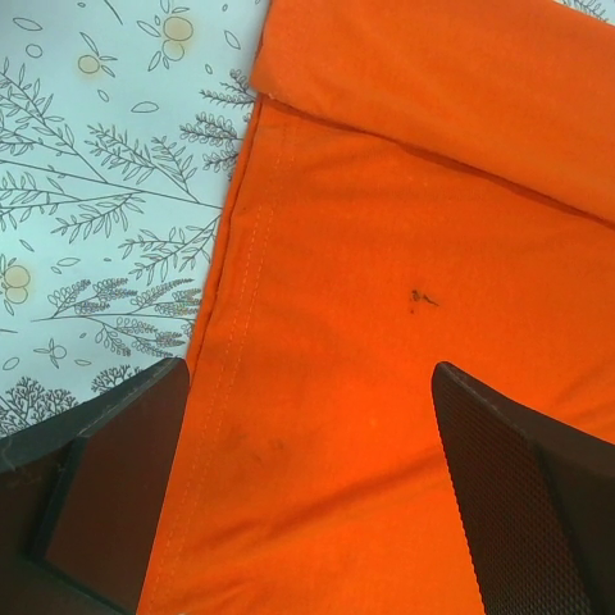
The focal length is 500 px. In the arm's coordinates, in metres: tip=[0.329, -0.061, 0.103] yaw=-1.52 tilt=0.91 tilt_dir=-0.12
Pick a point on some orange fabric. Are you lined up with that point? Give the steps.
Orange fabric: at (413, 133)
Spot straight below the gripper: (267, 353)
Error right in the image ≈ 0.067 m
Error up in the image ≈ 0.105 m
Image right, in the arm's axes = (cos(yaw), sin(yaw)) = (cos(-1.52), sin(-1.52)) = (0.051, -0.999)
Image up, in the arm's axes = (-sin(yaw), cos(yaw)) = (0.999, 0.051)
Move = error right * image right + error up * image up = 0.067 * (0.051, -0.999) + 0.105 * (0.999, 0.051) = (0.108, -0.062) m
Target = tip + move = (0.329, -0.061) + (0.108, -0.062) = (0.437, -0.123) m
Length of the move = sqrt(0.108^2 + (-0.062)^2) = 0.125 m
Lined up (within 0.02 m)? 0.125 >= 0.02, so no
